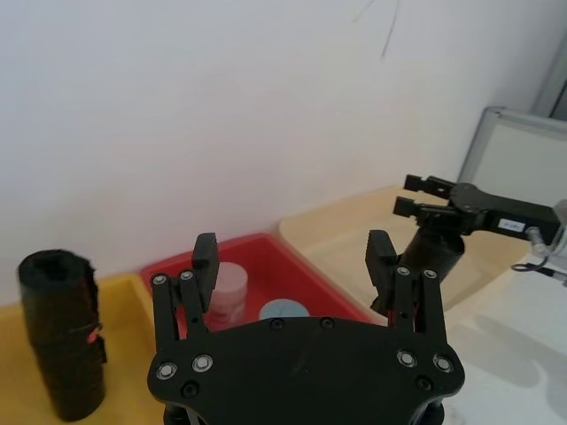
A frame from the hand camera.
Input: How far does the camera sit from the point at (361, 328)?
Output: 11.7 centimetres
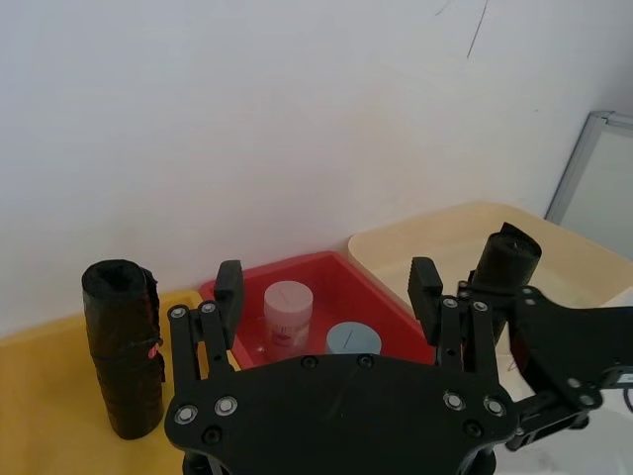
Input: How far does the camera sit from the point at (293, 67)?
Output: 37.9 centimetres
